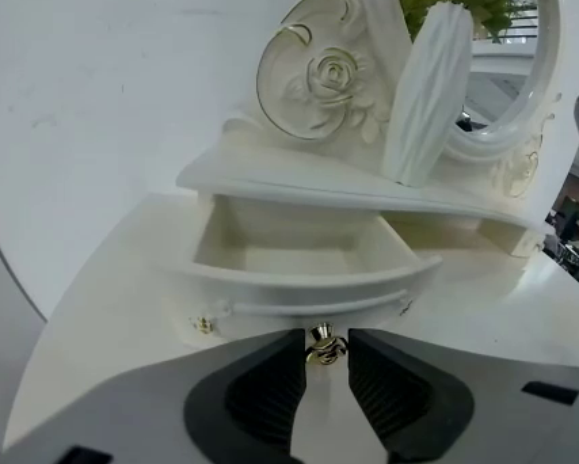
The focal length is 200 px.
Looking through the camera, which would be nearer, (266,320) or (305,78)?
(266,320)

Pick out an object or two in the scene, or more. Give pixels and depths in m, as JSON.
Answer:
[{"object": "small gold knob", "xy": [324, 346], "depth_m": 0.103}, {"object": "low shelf", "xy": [347, 193], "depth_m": 0.149}]

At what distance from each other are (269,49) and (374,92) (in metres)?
0.138

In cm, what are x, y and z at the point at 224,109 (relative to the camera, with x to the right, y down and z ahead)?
(-8.8, -15.5, 24.1)

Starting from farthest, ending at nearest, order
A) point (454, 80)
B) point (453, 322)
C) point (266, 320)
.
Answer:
point (453, 322), point (454, 80), point (266, 320)

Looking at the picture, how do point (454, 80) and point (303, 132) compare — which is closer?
point (454, 80)

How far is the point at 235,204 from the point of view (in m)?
0.161

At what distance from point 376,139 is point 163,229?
296mm

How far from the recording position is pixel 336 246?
0.202m

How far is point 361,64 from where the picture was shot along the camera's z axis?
193mm

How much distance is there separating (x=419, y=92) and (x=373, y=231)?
5.68 inches

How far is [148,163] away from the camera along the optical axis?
0.906 ft

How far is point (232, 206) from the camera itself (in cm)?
16.3

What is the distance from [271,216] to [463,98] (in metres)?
0.223

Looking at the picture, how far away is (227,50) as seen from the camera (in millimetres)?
206

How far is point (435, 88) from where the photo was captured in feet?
0.447

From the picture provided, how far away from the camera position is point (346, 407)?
0.104 m

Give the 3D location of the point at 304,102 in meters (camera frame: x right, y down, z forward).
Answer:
(0.013, -0.152, 0.217)
